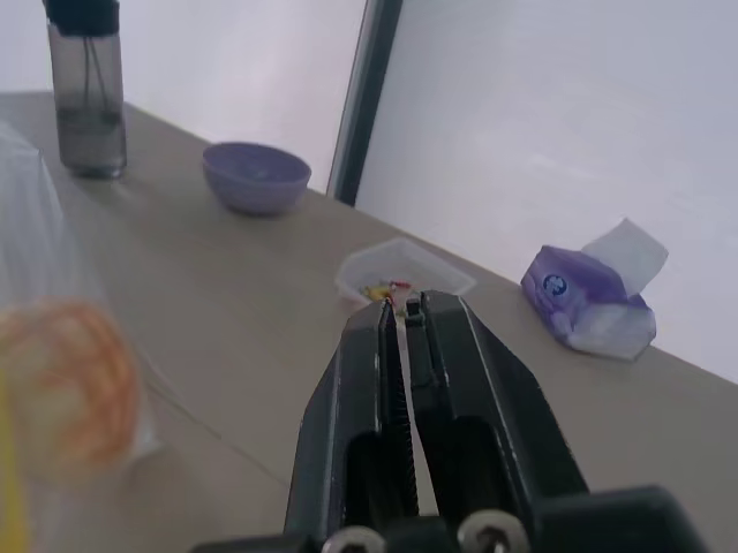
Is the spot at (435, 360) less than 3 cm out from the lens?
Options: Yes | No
No
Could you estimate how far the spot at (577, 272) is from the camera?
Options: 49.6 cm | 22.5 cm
49.6 cm
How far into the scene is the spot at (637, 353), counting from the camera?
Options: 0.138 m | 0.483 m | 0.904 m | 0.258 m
0.483 m
